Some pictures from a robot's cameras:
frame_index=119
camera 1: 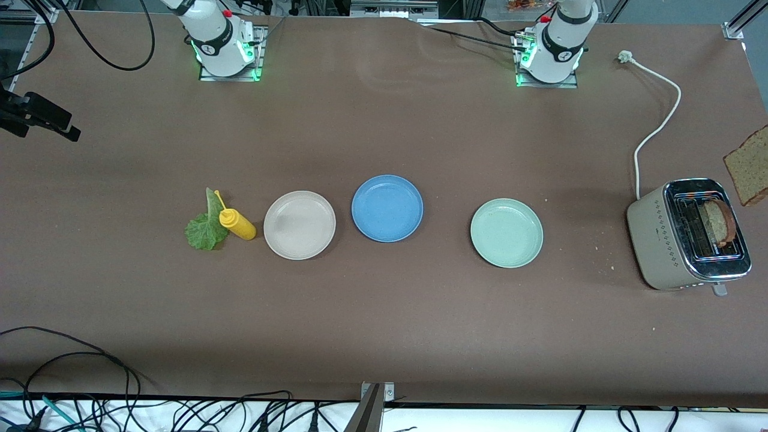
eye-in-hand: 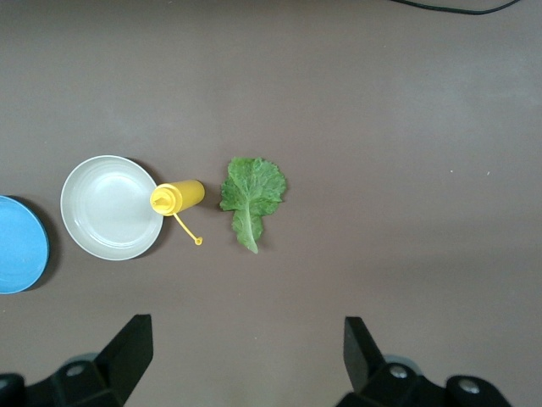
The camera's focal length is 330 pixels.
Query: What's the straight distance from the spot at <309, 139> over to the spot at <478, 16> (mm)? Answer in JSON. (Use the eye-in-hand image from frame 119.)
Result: {"value_mm": 346}
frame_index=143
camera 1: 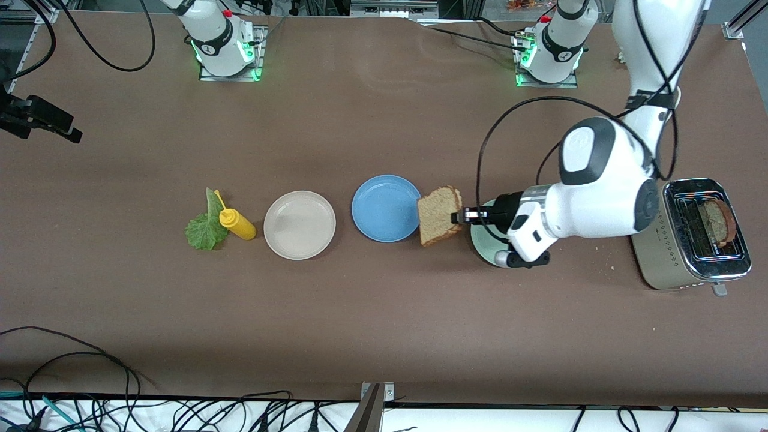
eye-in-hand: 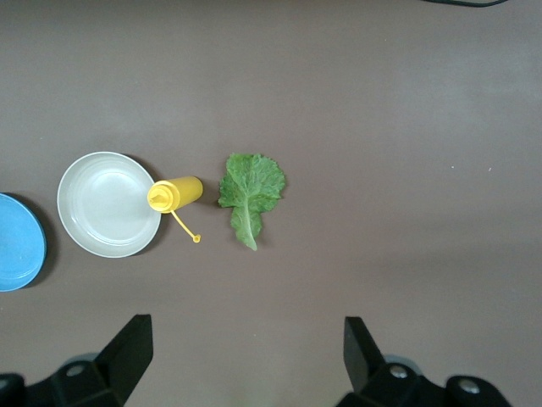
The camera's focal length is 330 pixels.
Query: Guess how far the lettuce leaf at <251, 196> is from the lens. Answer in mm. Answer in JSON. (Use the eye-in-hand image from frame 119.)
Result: {"value_mm": 590}
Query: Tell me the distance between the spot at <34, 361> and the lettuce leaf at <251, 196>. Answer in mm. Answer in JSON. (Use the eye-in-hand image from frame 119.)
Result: {"value_mm": 593}
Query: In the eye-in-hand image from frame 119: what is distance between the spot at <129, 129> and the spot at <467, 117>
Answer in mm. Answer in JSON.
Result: {"value_mm": 607}
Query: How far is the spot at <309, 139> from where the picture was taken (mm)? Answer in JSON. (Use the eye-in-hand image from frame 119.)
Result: {"value_mm": 591}
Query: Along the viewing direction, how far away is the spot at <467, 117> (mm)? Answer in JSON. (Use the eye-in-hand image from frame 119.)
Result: {"value_mm": 569}
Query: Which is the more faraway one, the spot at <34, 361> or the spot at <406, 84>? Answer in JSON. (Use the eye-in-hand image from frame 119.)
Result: {"value": "spot at <34, 361>"}
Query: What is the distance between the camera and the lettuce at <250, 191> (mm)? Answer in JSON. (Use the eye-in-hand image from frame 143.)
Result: {"value_mm": 583}
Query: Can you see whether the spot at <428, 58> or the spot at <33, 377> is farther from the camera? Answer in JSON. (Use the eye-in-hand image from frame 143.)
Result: {"value": "spot at <33, 377>"}
